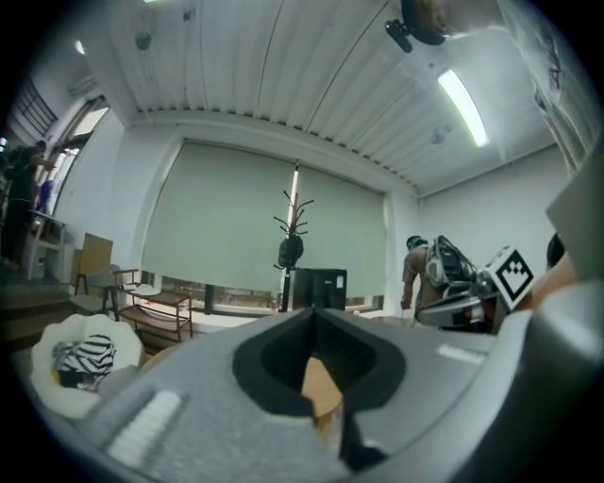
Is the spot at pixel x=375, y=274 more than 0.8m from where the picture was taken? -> Yep.
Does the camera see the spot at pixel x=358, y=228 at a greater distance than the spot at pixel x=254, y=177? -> Yep.
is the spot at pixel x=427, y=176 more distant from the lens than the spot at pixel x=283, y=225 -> Yep.
